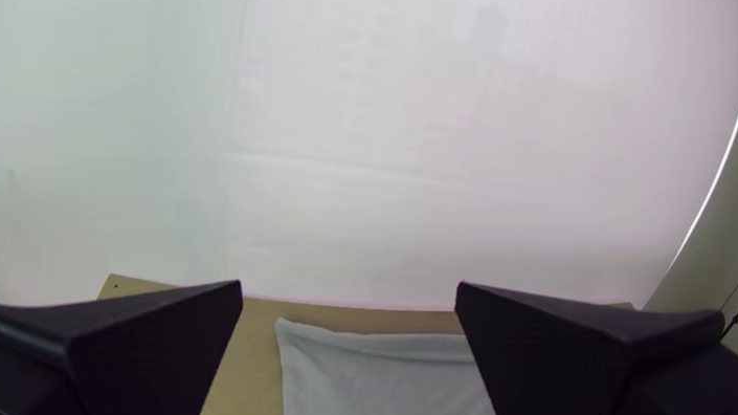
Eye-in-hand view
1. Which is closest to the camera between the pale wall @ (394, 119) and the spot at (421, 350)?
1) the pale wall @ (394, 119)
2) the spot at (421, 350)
1) the pale wall @ (394, 119)
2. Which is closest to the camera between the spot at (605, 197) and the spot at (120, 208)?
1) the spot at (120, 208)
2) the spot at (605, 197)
1) the spot at (120, 208)
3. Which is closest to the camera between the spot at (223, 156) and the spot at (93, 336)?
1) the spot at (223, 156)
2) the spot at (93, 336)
2) the spot at (93, 336)
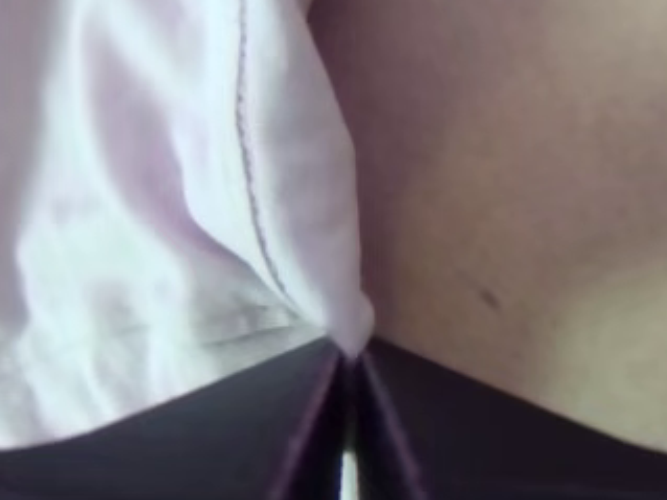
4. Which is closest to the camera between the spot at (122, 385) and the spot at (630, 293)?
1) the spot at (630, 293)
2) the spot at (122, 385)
1) the spot at (630, 293)
